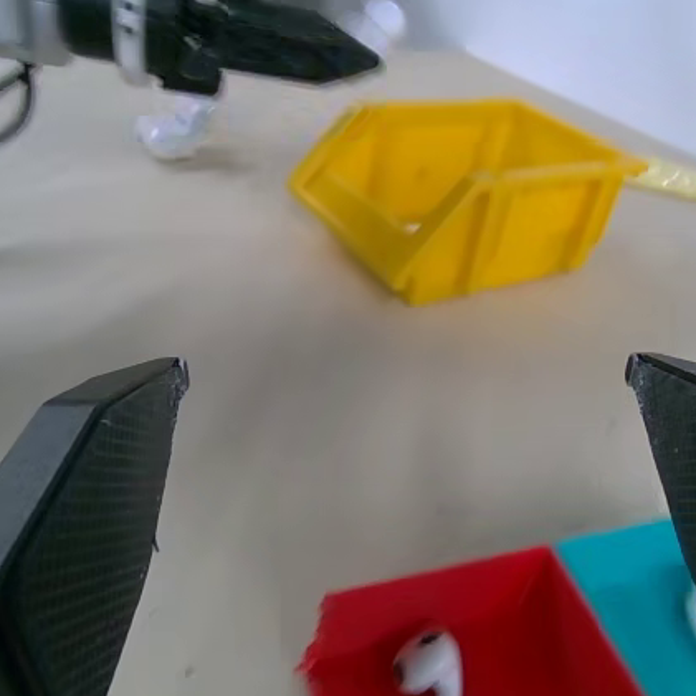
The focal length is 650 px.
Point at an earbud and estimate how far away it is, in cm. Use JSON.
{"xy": [427, 668], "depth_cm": 17.9}
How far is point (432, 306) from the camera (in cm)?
39.2
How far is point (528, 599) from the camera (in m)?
0.203
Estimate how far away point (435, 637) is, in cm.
18.6
